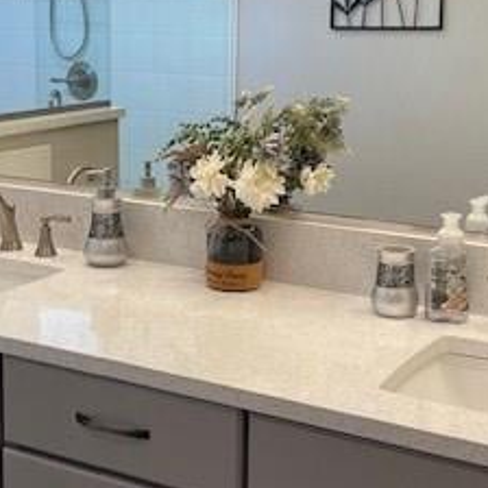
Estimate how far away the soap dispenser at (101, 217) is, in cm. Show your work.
Endpoints: (88, 165), (111, 268)
True size ~ 21.5 cm
Size in the image = sqrt((111 - 88)**2 + (268 - 165)**2) = 106 px
Focal length ~ 1030 px
Depth = focal length * true size / size in the image = 1030 * 21.5 / 106 = 208.9 cm
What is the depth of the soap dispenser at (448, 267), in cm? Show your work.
Endpoints: (449, 211), (449, 323)
True size ~ 18.8 cm
Size in the image = 323 - 211 = 112 px
Depth = focal length * true size / size in the image = 1030 * 18.8 / 112 = 172.9 cm
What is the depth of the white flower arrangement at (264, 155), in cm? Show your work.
Endpoints: (159, 154), (340, 154)
True size ~ 32.7 cm
Size in the image = 340 - 159 = 181 px
Depth = focal length * true size / size in the image = 1030 * 32.7 / 181 = 186.1 cm
